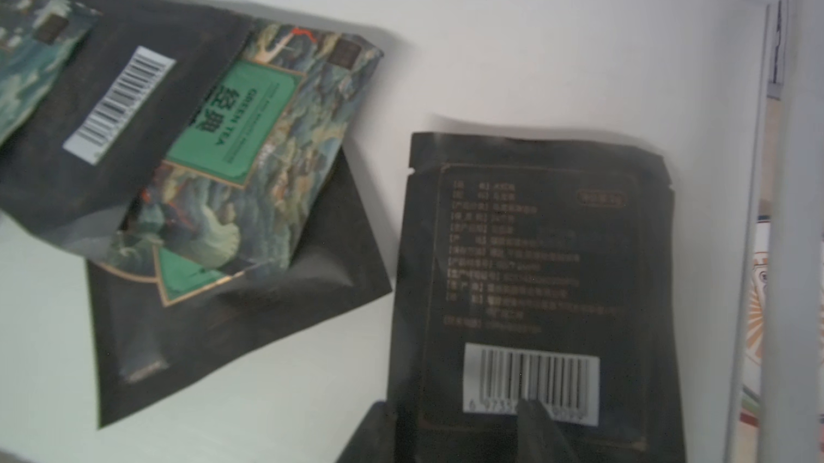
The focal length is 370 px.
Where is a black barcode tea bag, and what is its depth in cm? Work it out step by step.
Location: (533, 294)
Edges: (394, 305), (672, 320)
Size in pixels = sqrt((672 - 394)^2 + (320 - 305)^2) = 278 px
Physical size: about 7.5 cm
Distance = focal length * physical size / size in pixels = 370 * 7.5 / 278 = 10.0 cm
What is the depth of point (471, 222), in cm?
10.3
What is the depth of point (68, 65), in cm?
11.8
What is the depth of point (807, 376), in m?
0.08
